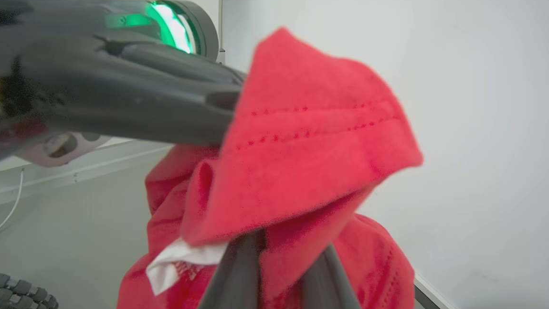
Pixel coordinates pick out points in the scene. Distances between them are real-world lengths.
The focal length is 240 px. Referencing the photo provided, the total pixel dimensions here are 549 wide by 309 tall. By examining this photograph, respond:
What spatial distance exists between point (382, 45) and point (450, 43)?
152 millimetres

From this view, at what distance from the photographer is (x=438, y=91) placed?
0.46 meters

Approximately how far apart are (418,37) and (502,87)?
0.19m

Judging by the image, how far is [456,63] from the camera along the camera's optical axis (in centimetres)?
42.5

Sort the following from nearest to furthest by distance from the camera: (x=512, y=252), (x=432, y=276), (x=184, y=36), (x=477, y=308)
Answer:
1. (x=184, y=36)
2. (x=512, y=252)
3. (x=477, y=308)
4. (x=432, y=276)

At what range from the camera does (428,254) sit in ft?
1.79

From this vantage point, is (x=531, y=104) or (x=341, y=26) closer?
(x=531, y=104)

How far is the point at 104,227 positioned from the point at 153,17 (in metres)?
0.56

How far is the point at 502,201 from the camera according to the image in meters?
0.40

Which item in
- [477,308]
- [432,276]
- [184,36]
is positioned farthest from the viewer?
[432,276]

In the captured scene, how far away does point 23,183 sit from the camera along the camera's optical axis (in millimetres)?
538

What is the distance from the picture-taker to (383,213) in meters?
0.64

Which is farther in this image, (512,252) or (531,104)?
(512,252)

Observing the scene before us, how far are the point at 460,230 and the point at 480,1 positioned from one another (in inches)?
17.56

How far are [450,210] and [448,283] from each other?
19.6 centimetres

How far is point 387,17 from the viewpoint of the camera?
0.52 metres

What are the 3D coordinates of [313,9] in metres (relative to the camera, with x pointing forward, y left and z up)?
(0.654, -0.108, 0.404)

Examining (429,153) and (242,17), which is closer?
(429,153)

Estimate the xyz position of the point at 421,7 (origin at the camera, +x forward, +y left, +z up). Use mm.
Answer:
(457, -296, 297)

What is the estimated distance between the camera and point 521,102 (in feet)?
1.16

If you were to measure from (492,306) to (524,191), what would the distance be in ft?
0.90

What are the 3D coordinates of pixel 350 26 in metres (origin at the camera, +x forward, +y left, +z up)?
(0.611, -0.198, 0.336)

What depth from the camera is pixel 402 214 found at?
588 millimetres
